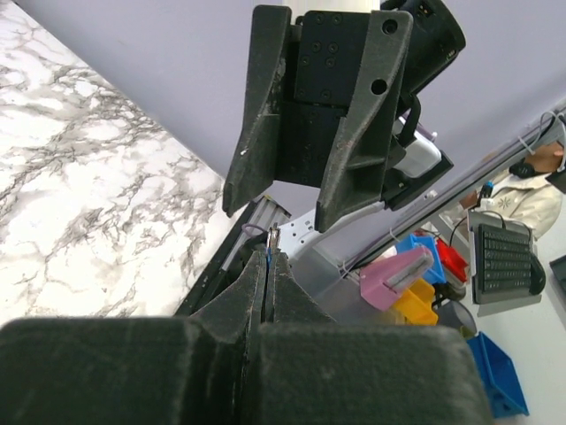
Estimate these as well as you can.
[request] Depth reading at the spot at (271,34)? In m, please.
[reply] Around 0.188 m.
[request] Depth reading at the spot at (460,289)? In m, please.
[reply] Around 1.545 m.
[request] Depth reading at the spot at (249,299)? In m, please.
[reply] Around 0.093 m.
